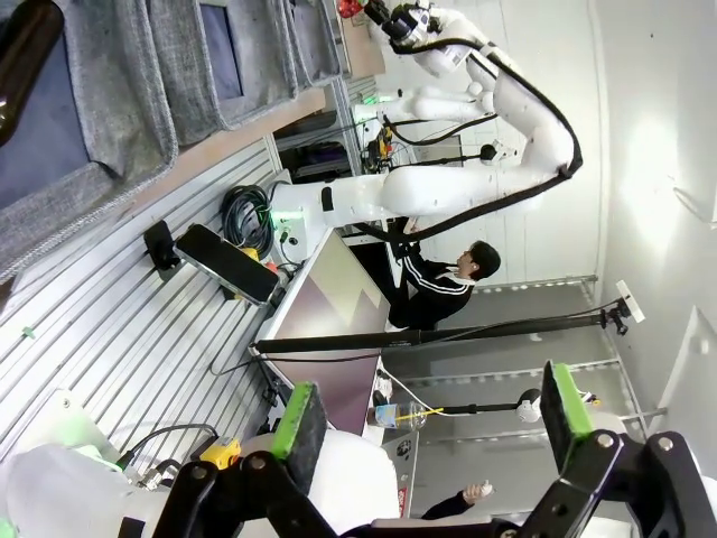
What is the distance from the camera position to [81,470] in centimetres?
30.6

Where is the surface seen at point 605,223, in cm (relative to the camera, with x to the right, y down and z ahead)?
(223.3, -46.5, 318.1)

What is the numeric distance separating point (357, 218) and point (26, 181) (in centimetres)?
73.5

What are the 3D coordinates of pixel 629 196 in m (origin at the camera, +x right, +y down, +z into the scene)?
(2.142, -0.620, 2.674)

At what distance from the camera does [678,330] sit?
84.44 inches

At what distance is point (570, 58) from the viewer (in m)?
2.65

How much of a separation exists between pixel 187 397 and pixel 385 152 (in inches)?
74.90

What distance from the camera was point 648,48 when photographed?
1898 millimetres

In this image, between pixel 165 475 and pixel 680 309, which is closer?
pixel 165 475

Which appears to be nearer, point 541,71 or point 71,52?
point 71,52

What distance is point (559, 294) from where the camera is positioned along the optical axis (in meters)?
3.51

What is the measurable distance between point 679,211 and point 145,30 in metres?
2.86

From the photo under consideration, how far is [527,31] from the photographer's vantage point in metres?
2.64

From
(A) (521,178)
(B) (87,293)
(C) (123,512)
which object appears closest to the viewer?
(C) (123,512)

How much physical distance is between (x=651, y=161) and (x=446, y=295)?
1784 millimetres

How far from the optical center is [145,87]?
30.6 centimetres

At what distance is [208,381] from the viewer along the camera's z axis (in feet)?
2.23

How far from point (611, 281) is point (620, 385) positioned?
940 mm

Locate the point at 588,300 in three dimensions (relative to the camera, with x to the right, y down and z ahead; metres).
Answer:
(2.141, 0.240, 3.354)

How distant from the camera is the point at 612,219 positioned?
9.943 feet

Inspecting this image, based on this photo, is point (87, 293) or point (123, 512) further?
point (87, 293)

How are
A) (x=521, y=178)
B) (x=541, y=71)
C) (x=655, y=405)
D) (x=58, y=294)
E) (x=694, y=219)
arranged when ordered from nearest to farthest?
(x=58, y=294) → (x=521, y=178) → (x=694, y=219) → (x=655, y=405) → (x=541, y=71)

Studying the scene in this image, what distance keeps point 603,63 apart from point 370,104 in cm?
218.9
